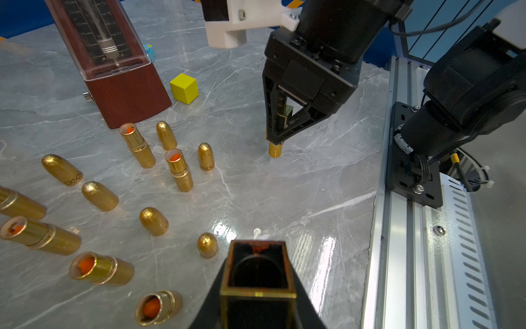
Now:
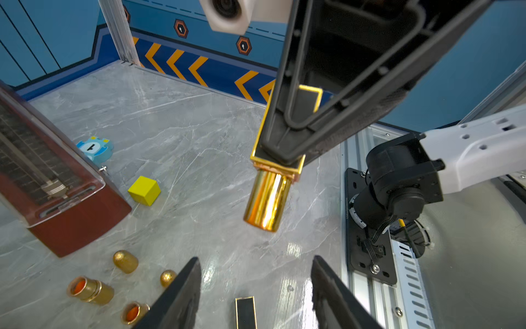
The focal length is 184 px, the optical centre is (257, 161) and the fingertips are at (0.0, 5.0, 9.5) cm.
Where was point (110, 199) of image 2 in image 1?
[154, 82]
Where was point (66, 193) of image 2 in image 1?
[118, 59]
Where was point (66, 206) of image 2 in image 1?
[118, 72]
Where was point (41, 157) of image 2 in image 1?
[99, 8]
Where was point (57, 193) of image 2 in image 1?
[110, 53]
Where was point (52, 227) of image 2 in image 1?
[105, 89]
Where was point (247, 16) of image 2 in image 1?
out of view
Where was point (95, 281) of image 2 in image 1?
[141, 136]
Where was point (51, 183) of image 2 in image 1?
[106, 39]
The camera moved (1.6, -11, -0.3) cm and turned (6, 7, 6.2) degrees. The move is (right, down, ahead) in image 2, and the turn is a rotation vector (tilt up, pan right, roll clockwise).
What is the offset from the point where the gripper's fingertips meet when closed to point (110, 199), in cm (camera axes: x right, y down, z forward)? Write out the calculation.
Same point in image 1: (154, 82)
Lens distortion: small, but non-square pixels can throw off triangulation
Estimated depth ≈ 25.3 cm
Right of the camera ≈ -20.1 cm
Down from the camera ≈ 4.9 cm
From the fingertips = (right, down, depth) - fingertips = (-20.1, 4.9, 25.3) - (0.0, 5.0, 9.5) = (-20.1, -0.1, 15.8) cm
Would the fingertips close on that exact spot? no
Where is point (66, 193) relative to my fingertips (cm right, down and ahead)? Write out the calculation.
Same point in image 1: (118, 59)
Lens distortion: small, but non-square pixels can throw off triangulation
Estimated depth ≈ 21.6 cm
Right of the camera ≈ -22.4 cm
Down from the camera ≈ 3.5 cm
From the fingertips = (right, down, depth) - fingertips = (-22.4, 3.5, 21.6) - (0.0, 5.0, 9.5) = (-22.4, -1.5, 12.1) cm
Would the fingertips close on that exact spot? no
